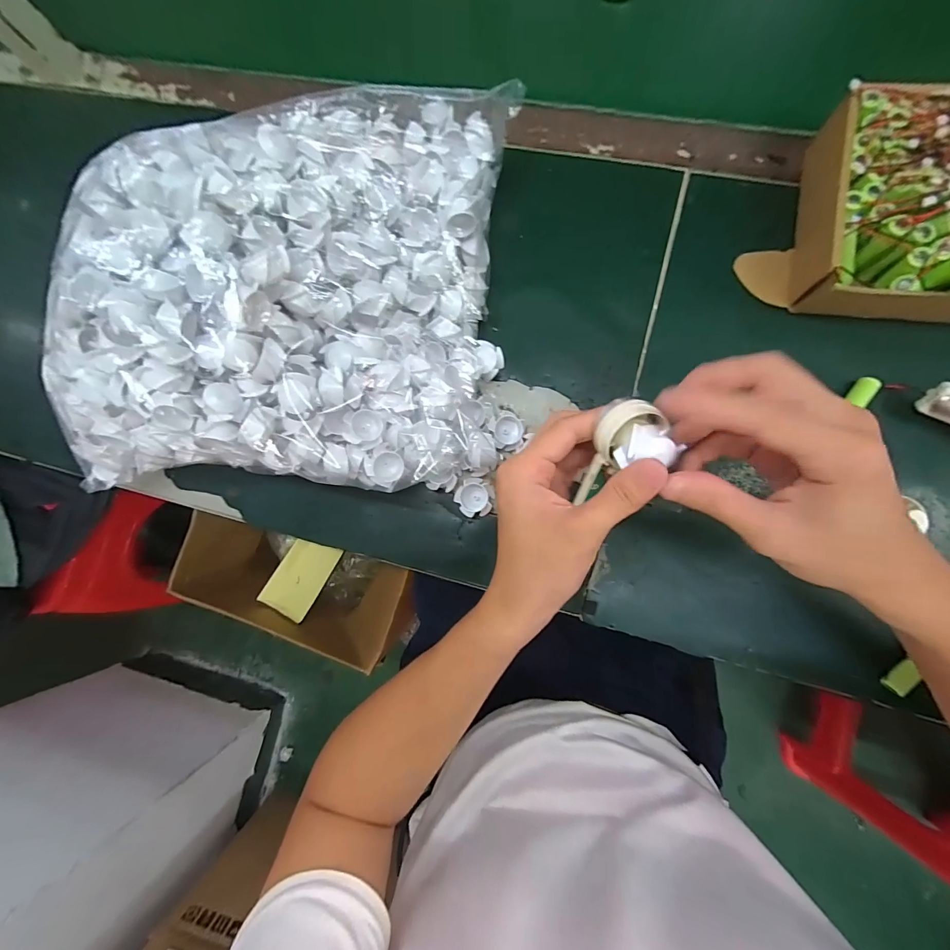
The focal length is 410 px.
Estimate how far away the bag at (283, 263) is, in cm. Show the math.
Edge pixels: (41, 356), (503, 356)
Actual size ≈ 36.3 cm
Apparent size = 503 − 41 = 462 px
Distance = focal length × actual size / apparent size = 410 × 36.3 / 462 = 32.2 cm
